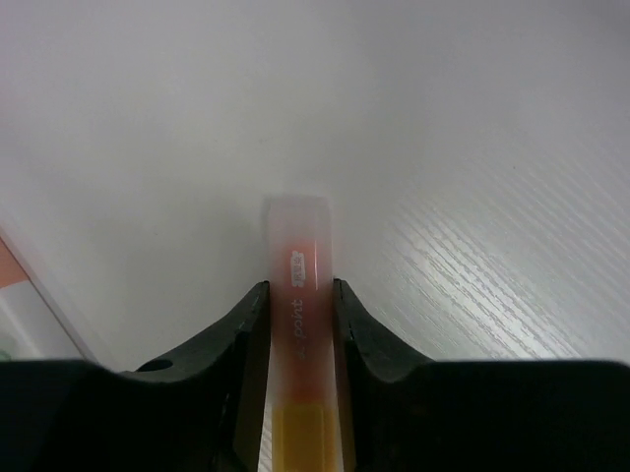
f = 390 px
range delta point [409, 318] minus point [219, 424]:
8.2 cm
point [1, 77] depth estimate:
16.0 cm
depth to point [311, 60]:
15.4 cm
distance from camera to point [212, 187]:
15.3 cm
